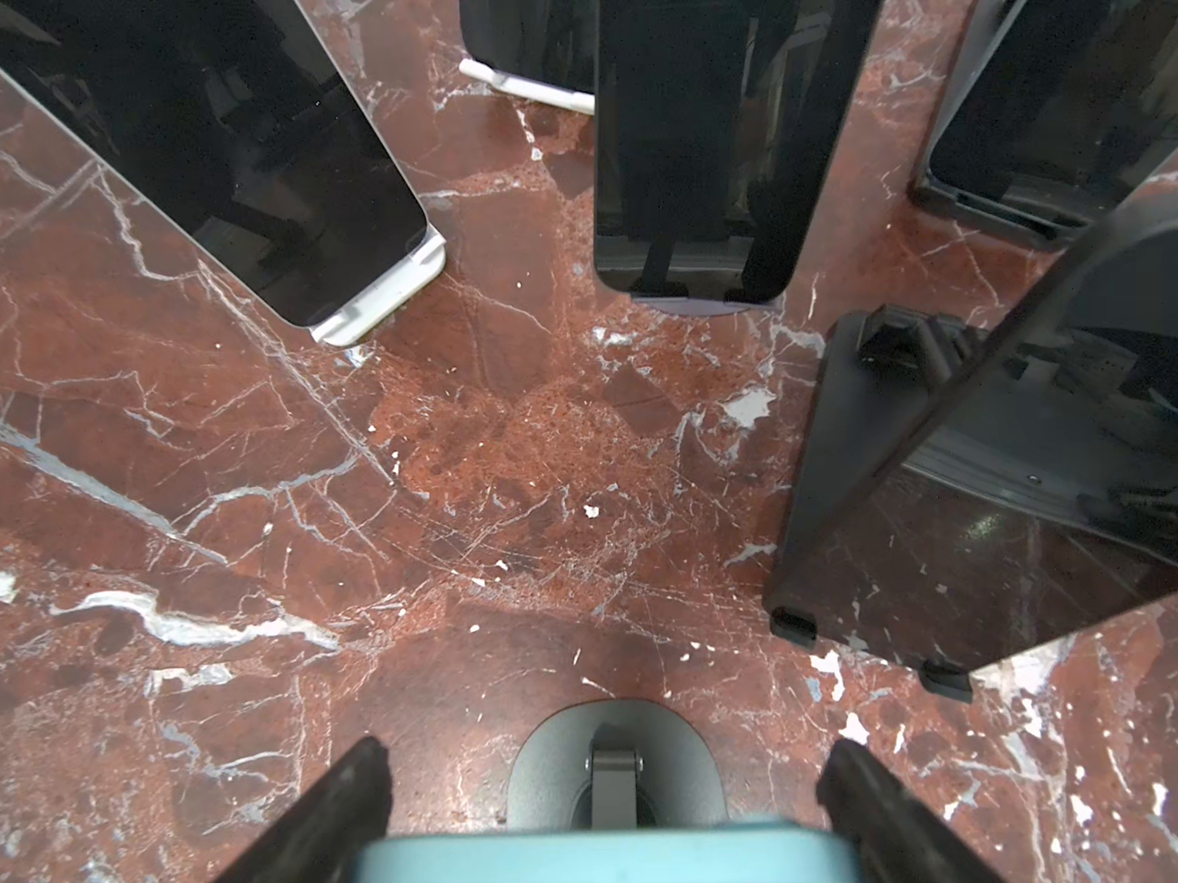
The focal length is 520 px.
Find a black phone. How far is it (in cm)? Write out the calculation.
Pixel: (724, 88)
Edges: (597, 150), (832, 152)
Size in pixels = sqrt((832 - 597)^2 + (152 - 150)^2) = 235 px
Physical size ≈ 7.0 cm
Distance = focal length * physical size / size in pixels = 520 * 7.0 / 235 = 15.5 cm
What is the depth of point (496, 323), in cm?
23.3
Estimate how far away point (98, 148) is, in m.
0.146
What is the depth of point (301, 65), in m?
0.161
